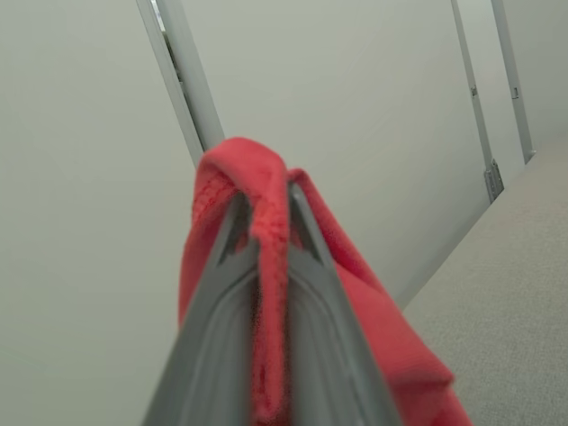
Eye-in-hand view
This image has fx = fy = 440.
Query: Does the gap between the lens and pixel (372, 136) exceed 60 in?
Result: No
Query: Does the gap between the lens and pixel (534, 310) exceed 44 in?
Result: No
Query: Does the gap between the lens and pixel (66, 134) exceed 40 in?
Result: No
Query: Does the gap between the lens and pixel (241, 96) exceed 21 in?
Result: Yes
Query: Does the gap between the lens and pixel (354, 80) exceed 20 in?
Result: Yes
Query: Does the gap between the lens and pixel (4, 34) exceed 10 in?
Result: Yes
